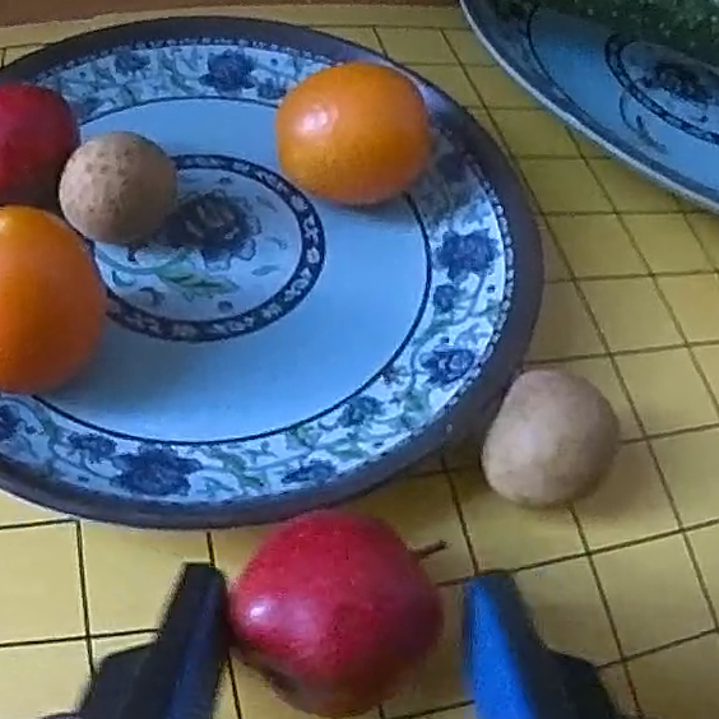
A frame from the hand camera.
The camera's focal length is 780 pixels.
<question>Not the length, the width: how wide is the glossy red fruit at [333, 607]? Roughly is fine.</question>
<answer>Somewhere near 3 cm.</answer>
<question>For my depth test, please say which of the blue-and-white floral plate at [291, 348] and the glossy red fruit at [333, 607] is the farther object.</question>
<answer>The blue-and-white floral plate is further.</answer>
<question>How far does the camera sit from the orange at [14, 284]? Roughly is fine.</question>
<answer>Approximately 12 cm.</answer>
